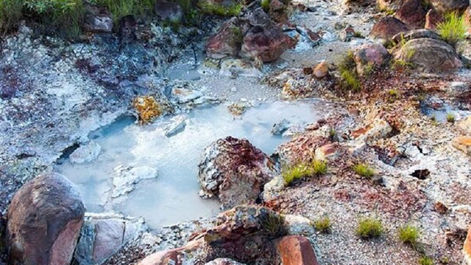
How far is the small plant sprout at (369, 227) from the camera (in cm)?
251.8
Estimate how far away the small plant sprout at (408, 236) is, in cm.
245.1
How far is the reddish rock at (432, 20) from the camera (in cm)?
551.6
